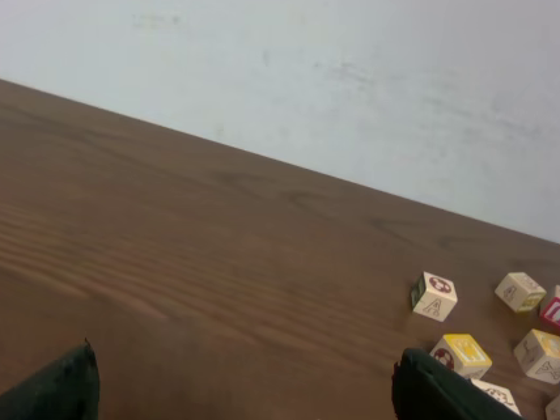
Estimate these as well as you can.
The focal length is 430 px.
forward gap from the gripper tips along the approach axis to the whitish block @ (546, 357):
7.8 inches.
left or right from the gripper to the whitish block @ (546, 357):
Right.
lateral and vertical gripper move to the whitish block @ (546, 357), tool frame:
Right 9.9 inches, down 7.4 inches.
